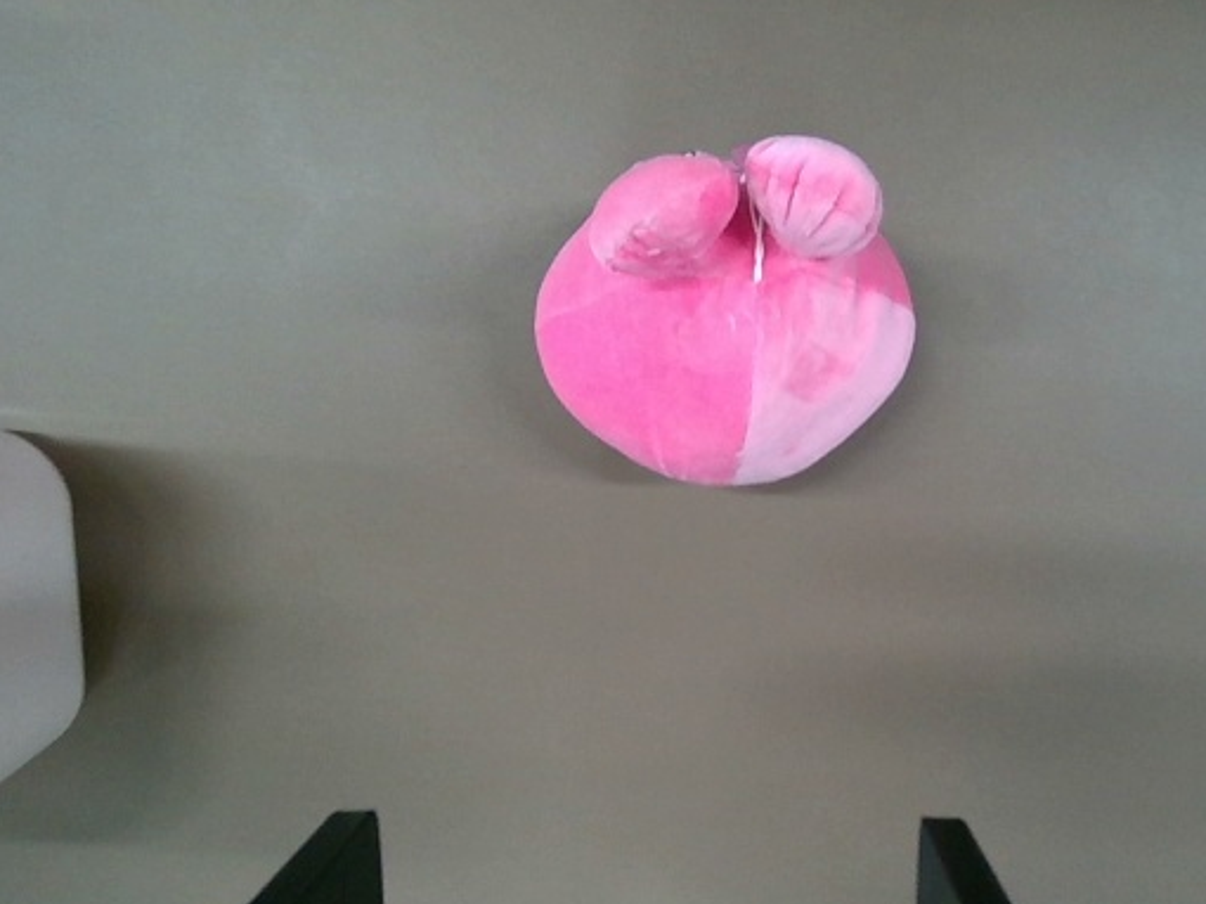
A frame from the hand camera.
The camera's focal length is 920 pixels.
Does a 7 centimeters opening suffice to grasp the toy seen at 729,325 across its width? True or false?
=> false
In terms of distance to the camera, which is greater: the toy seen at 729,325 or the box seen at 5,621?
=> the box
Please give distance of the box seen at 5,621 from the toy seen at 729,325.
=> around 397 millimeters
